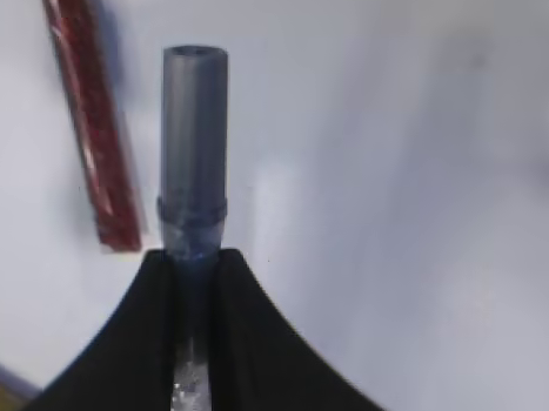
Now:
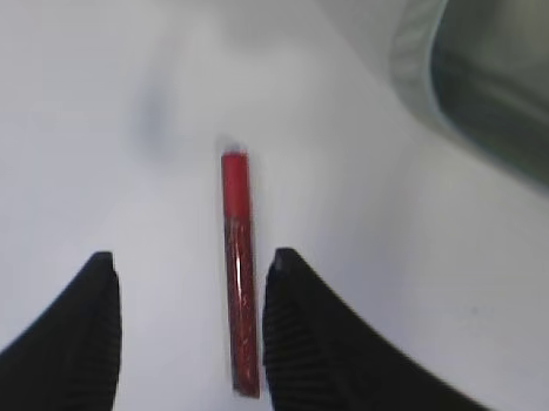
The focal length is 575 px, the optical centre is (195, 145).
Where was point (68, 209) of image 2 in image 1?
out of view
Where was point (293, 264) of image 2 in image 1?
on the gripper
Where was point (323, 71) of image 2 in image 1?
out of view
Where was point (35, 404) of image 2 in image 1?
on the gripper
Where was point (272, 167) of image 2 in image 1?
out of view
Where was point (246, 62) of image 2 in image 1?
out of view
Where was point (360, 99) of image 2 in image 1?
out of view
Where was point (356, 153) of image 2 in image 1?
out of view
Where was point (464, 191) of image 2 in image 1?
out of view
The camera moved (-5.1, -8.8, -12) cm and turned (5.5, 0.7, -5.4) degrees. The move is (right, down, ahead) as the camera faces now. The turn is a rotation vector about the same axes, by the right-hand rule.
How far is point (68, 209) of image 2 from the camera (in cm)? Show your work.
Match in image 1: out of view, so can't triangulate
Estimated depth ≈ 30.3 cm
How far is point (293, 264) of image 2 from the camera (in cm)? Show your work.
Match in image 1: it moves with the camera, so can't triangulate
Estimated depth ≈ 10.7 cm
